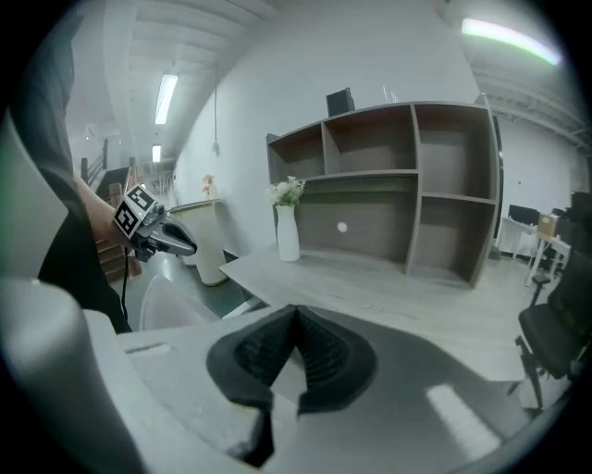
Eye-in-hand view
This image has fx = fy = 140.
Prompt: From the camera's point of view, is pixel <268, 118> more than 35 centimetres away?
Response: yes

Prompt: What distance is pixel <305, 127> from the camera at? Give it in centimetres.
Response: 48.6 centimetres

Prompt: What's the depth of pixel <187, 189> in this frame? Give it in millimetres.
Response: 2344 millimetres

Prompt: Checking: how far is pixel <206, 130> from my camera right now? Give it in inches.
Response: 53.2 inches

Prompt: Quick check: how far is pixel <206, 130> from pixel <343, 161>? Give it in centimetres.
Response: 187.3 centimetres

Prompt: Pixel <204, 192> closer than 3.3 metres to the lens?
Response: yes

